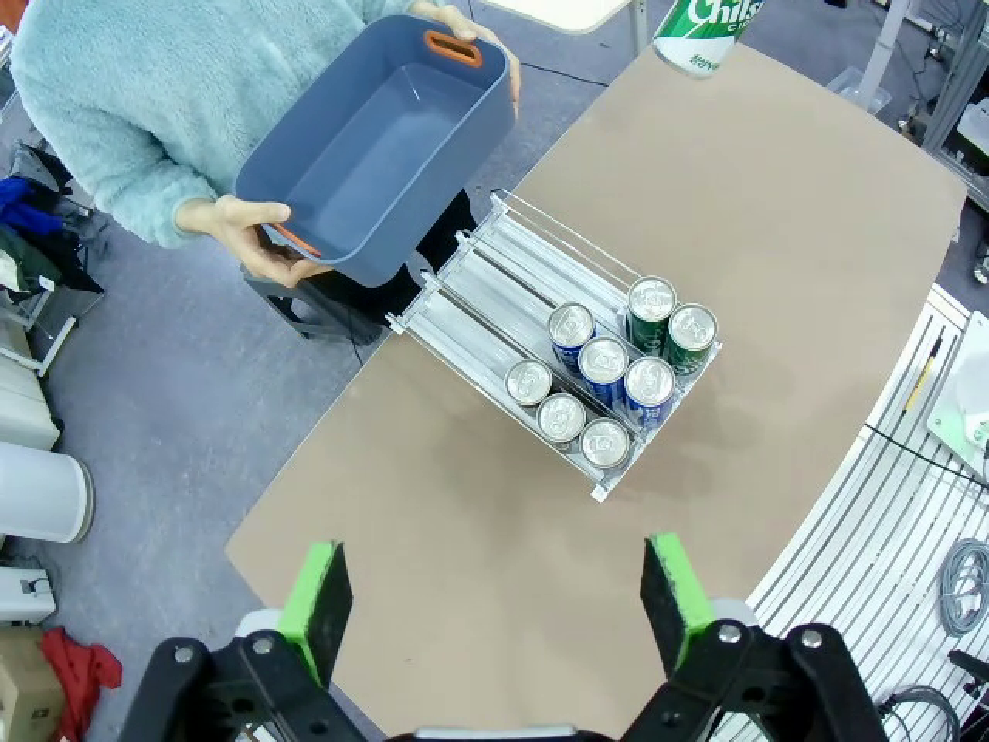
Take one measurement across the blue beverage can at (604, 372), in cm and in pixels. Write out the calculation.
True size ≈ 4.6 cm
Edges: (580, 372), (625, 372)
Size in pixels = 625 − 580 = 45 px
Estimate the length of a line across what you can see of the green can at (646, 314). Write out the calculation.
True size ≈ 4.4 cm
Edges: (628, 309), (668, 320)
Size in pixels = √((668 − 628)² + (320 − 309)²) = 41 px
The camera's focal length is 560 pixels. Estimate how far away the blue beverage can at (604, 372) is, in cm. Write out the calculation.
Distance = focal length × true size ÷ size in pixels = 560 × 4.6 ÷ 45 = 57.2 cm
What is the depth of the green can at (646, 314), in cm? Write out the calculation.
Distance = focal length × true size ÷ size in pixels = 560 × 4.4 ÷ 41 = 60.1 cm
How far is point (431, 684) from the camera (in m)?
0.65
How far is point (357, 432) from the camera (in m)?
0.76
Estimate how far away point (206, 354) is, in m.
1.95
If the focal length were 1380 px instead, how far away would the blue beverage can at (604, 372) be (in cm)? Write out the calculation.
Distance = focal length × true size ÷ size in pixels = 1380 × 4.6 ÷ 45 = 141.1 cm
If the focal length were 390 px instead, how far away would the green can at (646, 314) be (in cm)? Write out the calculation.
Distance = focal length × true size ÷ size in pixels = 390 × 4.4 ÷ 41 = 41.9 cm
